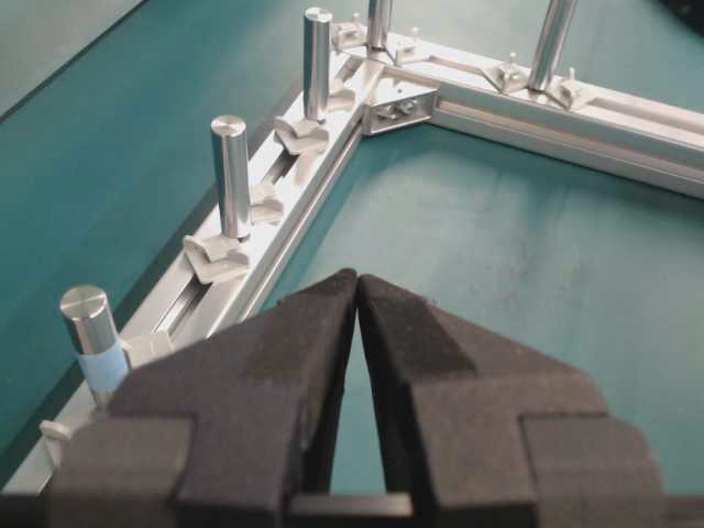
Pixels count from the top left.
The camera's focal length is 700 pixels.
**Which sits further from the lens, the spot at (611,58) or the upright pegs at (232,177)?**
spot at (611,58)

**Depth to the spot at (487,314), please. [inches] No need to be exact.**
11

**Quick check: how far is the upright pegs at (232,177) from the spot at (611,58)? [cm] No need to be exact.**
30

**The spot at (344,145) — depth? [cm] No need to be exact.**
34

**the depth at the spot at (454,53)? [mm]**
370

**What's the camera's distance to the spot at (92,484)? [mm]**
65

